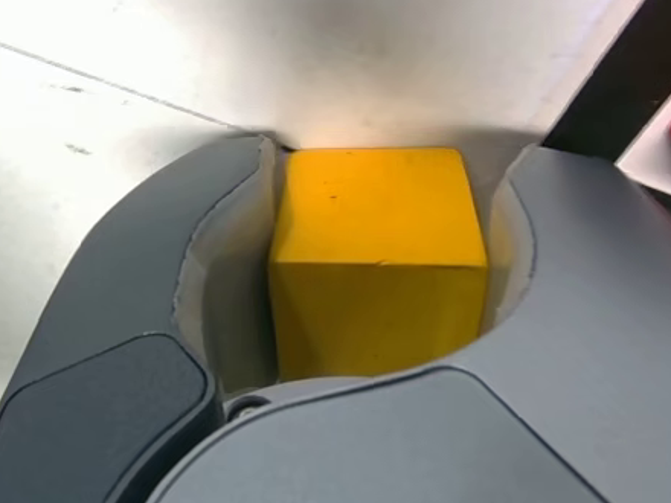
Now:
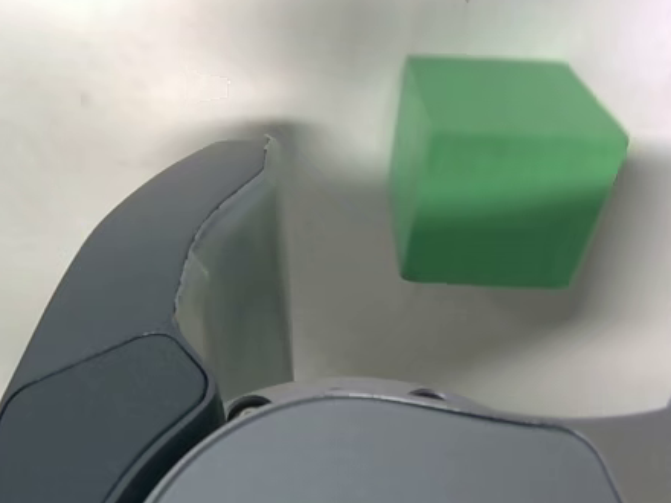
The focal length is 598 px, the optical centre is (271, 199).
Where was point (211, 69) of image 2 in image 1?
hidden
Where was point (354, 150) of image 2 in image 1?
hidden
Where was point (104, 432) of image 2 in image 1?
on the gripper
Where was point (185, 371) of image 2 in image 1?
on the gripper
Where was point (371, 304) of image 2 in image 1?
out of view
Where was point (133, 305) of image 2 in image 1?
on the gripper
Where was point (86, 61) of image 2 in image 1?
hidden
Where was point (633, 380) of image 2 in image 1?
out of view
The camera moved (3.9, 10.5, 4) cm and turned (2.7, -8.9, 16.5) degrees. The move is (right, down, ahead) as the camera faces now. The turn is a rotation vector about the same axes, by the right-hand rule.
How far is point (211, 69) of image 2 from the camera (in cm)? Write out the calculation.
Match in image 1: hidden, so can't triangulate
Estimated depth ≈ 15.3 cm
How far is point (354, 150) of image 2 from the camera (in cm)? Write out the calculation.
Match in image 1: hidden, so can't triangulate
Estimated depth ≈ 16.4 cm
